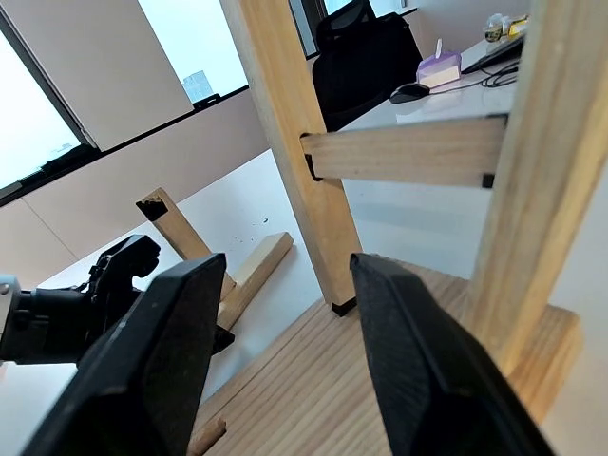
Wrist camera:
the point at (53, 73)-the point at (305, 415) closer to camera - The point at (305, 415).
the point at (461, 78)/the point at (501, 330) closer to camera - The point at (501, 330).
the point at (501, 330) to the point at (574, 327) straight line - 67 mm.
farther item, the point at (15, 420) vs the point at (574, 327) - The point at (15, 420).
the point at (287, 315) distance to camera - 252 mm.
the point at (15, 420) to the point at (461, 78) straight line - 1021 mm.
